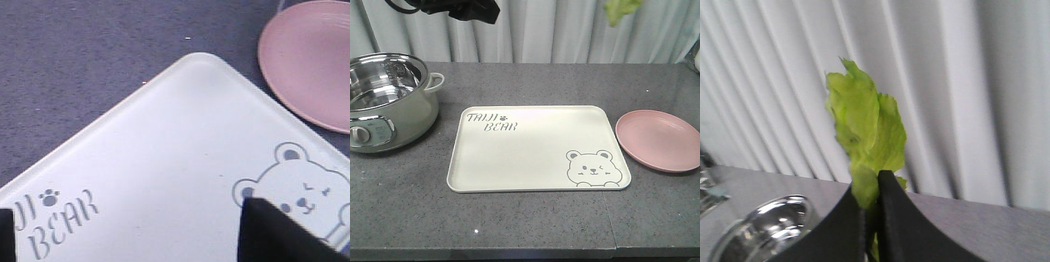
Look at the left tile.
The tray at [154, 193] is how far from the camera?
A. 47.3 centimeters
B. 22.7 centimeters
A
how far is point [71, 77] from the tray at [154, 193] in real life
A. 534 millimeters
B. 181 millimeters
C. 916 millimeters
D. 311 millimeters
B
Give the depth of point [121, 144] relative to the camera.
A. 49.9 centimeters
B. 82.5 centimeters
A
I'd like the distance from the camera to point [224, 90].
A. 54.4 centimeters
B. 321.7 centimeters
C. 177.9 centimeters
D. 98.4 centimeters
A
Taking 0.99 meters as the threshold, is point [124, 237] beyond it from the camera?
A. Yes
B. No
B
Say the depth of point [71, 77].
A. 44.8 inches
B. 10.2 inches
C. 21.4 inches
C
